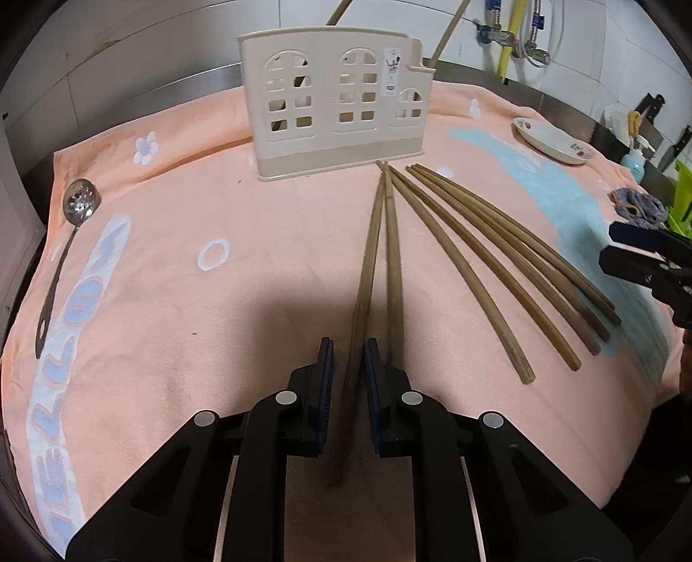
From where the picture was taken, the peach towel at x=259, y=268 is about 0.16 m away.
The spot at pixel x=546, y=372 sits 0.12 m from the camera.
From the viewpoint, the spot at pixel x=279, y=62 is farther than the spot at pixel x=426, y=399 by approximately 0.08 m.
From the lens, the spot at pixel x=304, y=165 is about 0.24 m away.
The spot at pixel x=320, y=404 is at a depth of 0.08 m.
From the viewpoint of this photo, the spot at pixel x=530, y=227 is 0.20 m away.
